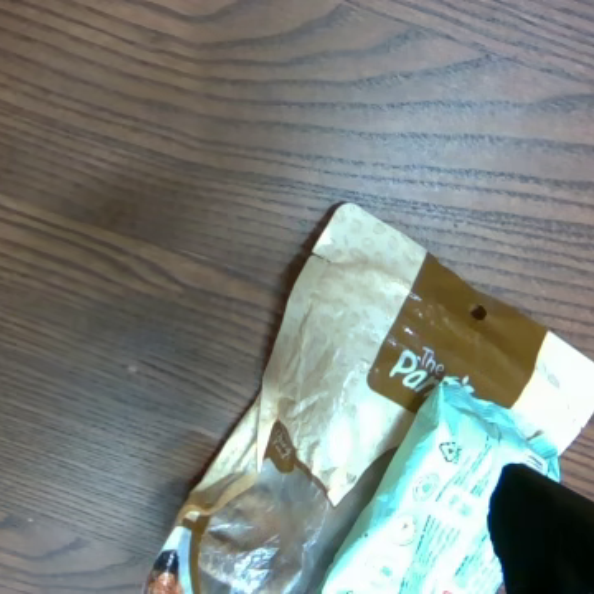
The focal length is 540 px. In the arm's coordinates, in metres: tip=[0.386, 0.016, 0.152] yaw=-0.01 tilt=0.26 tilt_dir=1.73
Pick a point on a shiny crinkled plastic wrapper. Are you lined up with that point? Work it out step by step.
Shiny crinkled plastic wrapper: at (390, 329)
Where the gripper would land: (242, 305)
Error right in the image ≈ 0.061 m
Error up in the image ≈ -0.003 m
Image right, in the arm's axes = (cos(yaw), sin(yaw)) = (cos(-0.01), sin(-0.01)) = (1.000, -0.010)
Image up, in the arm's axes = (-sin(yaw), cos(yaw)) = (0.010, 1.000)
Move = error right · image right + error up · image up = 0.061 · (1.000, -0.010) + (-0.003) · (0.010, 1.000) = (0.061, -0.004) m
New position = tip + move = (0.386, 0.016) + (0.061, -0.004) = (0.447, 0.012) m
Distance to move = √(0.061² + (-0.004)²) = 0.061 m
Lined up (within 0.02 m)? 0.061 ≥ 0.02, so no
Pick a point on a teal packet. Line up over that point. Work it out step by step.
Teal packet: at (416, 550)
Where the gripper would land: (242, 305)
Error right in the image ≈ 0.073 m
Error up in the image ≈ -0.089 m
Image right, in the arm's axes = (cos(yaw), sin(yaw)) = (cos(-0.01), sin(-0.01)) = (1.000, -0.010)
Image up, in the arm's axes = (-sin(yaw), cos(yaw)) = (0.010, 1.000)
Move = error right · image right + error up · image up = 0.073 · (1.000, -0.010) + (-0.089) · (0.010, 1.000) = (0.072, -0.090) m
New position = tip + move = (0.386, 0.016) + (0.072, -0.090) = (0.458, -0.074) m
Distance to move = √(0.072² + (-0.090)²) = 0.115 m
Lined up before moving (within 0.02 m)? 0.115 ≥ 0.02, so no
